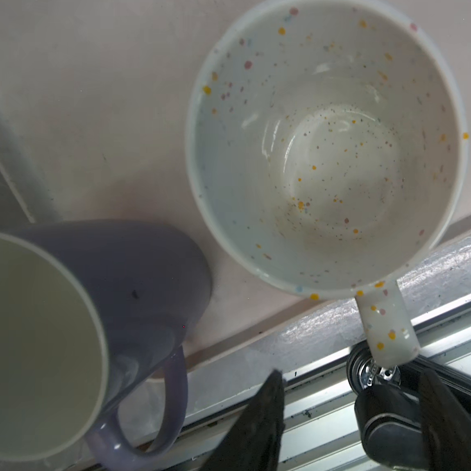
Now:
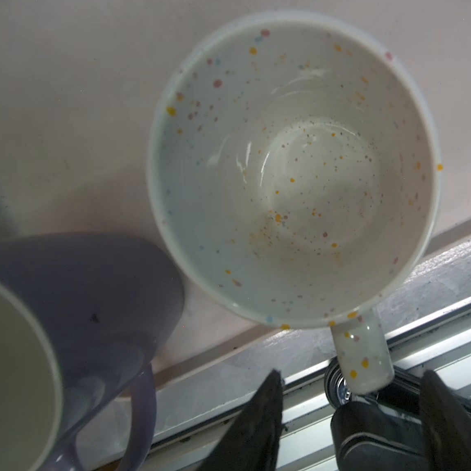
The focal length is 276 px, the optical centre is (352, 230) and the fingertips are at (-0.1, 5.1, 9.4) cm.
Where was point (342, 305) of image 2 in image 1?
[368, 277]
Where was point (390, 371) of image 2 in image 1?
[416, 345]
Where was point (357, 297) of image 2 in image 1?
[383, 269]
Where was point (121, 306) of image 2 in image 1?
[156, 287]
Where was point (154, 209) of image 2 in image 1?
[191, 183]
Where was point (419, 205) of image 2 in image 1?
[444, 177]
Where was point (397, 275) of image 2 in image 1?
[422, 244]
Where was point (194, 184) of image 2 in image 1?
[226, 163]
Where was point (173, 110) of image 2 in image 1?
[209, 89]
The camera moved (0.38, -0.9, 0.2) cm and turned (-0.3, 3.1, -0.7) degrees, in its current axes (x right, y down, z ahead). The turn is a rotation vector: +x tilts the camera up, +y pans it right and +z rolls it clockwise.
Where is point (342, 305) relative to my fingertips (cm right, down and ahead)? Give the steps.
Match in image 1: (368, 277)
Lens distortion: small
Without the rotation = (368, 277) rotated by (0.3, -3.1, 0.7) degrees = (352, 276)
Parallax in y = 276 - 305 = -29 px
Pixels from centre = 276 - 230 = 46 px
Depth = (focal length * move down - pixels from centre * move ahead) / parallax = (276 * (-0.9) - 46 * 0.2) / (-29) = (-248.4 - 9.2) / (-29) = -257.6 / (-29) = 8.9 cm
Right of the camera = (x - centre x) * depth / focal length = (342 - 352) * 8.9 / 276 = -0.3 cm
Down from the camera = (y - centre y) * depth / focal length = (305 - 230) * 8.9 / 276 = 2.4 cm
From the fingertips = (right, down, depth) - fingertips = (-0.3, 2.4, 8.9) - (-0.1, 5.1, 9.4) = (-0.2, -2.7, -0.5) cm
Between the fingers? no
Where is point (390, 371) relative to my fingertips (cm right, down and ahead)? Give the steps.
Match in image 1: (416, 345)
Lens distortion: small
Without the rotation = (416, 345) rotated by (0.3, -3.1, 0.7) degrees = (399, 343)
Parallax in y = 343 - 371 = -28 px
Pixels from centre = 343 - 230 = 113 px
Depth = (focal length * move down - pixels from centre * move ahead) / parallax = (276 * (-0.9) - 113 * 0.2) / (-28) = (-248.4 - 22.6) / (-28) = -271 / (-28) = 9.7 cm
Right of the camera ≈ 1.3 cm
Down from the camera ≈ 4.7 cm
From the fingertips = (right, down, depth) - fingertips = (1.3, 4.7, 9.7) - (-0.1, 5.1, 9.4) = (1.4, -0.4, 0.3) cm
Between the fingers? yes
